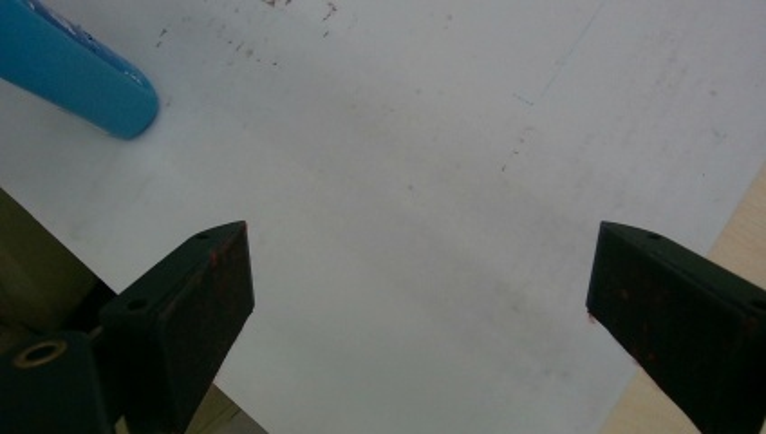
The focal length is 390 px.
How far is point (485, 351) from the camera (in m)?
0.232
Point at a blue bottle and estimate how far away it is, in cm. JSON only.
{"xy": [56, 62], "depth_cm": 23.2}
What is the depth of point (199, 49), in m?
0.309
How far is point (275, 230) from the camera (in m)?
0.267
